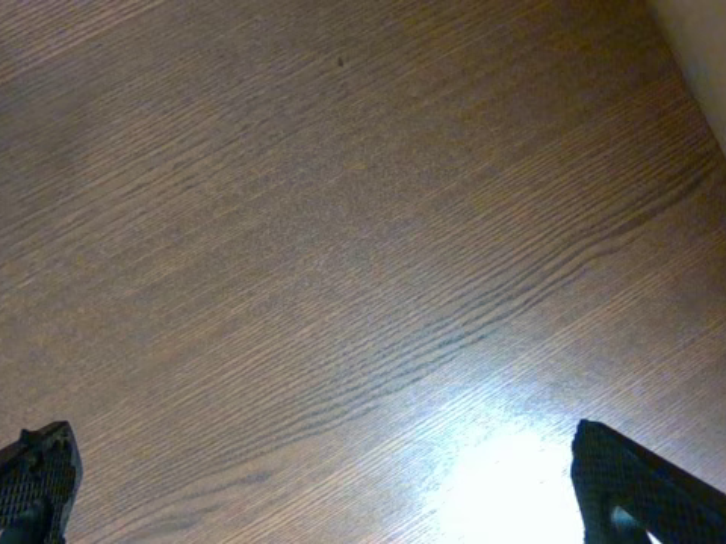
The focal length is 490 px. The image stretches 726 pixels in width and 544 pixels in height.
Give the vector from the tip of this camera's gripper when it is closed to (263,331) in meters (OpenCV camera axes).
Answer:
(-0.050, 0.001, 0.195)

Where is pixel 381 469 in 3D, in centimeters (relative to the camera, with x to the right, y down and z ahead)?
(1.1, 12.1, 30.4)

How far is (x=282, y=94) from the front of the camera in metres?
0.293

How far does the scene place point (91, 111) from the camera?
0.270 metres

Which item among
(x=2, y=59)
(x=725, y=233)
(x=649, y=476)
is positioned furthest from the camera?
(x=725, y=233)

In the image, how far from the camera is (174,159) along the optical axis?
11.01 inches

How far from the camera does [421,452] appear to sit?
0.309 meters

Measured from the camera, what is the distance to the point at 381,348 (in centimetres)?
30.5

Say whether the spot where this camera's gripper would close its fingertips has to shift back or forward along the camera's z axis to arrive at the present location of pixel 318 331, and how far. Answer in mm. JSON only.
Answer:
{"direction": "forward", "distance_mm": 202}

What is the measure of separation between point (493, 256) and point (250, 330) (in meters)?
0.160

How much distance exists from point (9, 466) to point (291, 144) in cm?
24.7

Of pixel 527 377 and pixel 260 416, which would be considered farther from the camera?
pixel 527 377

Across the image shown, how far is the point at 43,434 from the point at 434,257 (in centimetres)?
25.4

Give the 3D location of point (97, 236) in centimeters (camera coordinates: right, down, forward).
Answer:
(-15.4, -2.1, 27.0)

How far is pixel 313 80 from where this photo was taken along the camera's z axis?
29.8 centimetres

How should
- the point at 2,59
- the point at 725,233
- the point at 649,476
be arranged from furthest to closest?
the point at 725,233 > the point at 2,59 > the point at 649,476

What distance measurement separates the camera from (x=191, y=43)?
282 millimetres

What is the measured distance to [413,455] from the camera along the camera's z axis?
308 mm

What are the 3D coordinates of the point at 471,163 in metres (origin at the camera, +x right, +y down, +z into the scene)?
(0.068, -0.068, 0.318)

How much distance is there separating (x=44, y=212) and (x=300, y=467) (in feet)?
0.696

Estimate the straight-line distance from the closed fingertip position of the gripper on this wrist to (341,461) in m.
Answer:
0.220

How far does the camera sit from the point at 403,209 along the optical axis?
0.309 metres

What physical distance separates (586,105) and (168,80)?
0.875ft

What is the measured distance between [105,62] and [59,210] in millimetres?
91

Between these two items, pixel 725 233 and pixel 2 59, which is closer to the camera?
pixel 2 59

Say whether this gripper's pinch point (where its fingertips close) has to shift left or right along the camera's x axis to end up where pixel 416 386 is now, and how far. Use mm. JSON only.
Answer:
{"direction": "right", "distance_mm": 42}

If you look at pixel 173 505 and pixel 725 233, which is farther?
pixel 725 233
